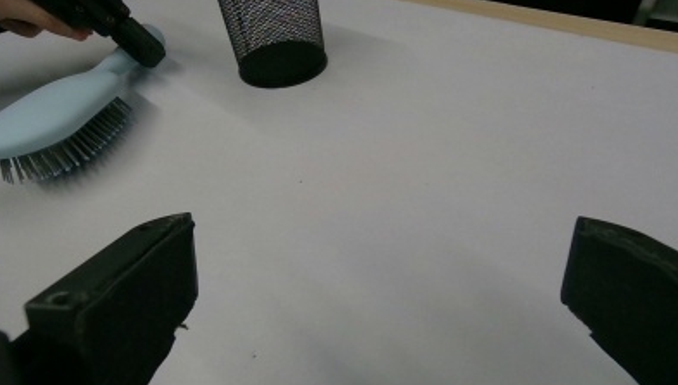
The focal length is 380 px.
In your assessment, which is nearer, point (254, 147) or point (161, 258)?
point (161, 258)

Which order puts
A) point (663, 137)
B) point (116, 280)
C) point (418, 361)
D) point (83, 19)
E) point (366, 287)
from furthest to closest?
point (83, 19) → point (663, 137) → point (366, 287) → point (418, 361) → point (116, 280)

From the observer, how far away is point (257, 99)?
1.034ft

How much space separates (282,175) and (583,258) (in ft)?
0.621

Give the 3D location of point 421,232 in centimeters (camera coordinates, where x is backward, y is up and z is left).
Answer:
(-20.0, -2.1, -4.4)

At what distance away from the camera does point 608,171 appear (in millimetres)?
215

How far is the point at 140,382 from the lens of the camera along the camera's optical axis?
0.218ft

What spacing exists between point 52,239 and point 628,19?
67.51 inches

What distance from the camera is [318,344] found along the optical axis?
163 mm

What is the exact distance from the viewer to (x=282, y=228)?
0.212 meters

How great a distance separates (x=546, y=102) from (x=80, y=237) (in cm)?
32.2

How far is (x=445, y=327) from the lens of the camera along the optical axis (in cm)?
16.2

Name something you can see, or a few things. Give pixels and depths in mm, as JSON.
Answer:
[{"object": "brush", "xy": [57, 119], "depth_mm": 259}]

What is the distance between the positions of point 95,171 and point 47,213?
0.041 metres

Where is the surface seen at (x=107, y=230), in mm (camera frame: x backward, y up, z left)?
(-228, -23, 141)

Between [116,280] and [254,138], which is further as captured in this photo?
[254,138]

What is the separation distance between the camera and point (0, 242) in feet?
0.758

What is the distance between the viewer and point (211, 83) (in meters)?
0.344
